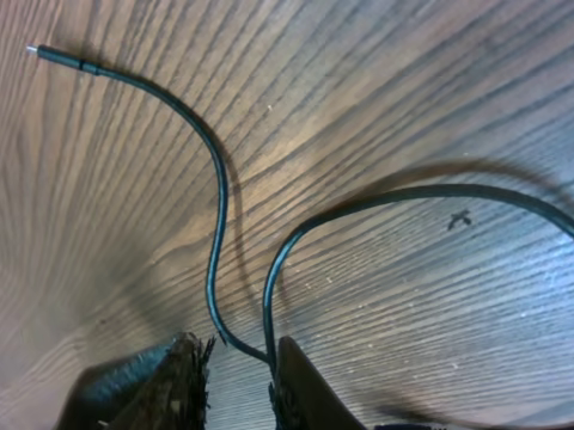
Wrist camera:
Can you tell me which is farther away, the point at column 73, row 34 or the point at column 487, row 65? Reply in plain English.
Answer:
Between the point at column 73, row 34 and the point at column 487, row 65, the one lying at greater depth is the point at column 73, row 34.
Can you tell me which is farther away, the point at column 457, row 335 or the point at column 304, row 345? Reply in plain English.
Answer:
Between the point at column 457, row 335 and the point at column 304, row 345, the one lying at greater depth is the point at column 304, row 345.
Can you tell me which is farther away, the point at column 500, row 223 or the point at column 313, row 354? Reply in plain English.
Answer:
Between the point at column 500, row 223 and the point at column 313, row 354, the one lying at greater depth is the point at column 313, row 354.
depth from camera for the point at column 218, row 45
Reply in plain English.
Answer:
From the lens, the point at column 218, row 45 is about 6.3 inches away.
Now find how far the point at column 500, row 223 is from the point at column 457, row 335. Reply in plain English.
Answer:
A string stretched from the point at column 457, row 335 to the point at column 500, row 223 would measure 2.3 inches.
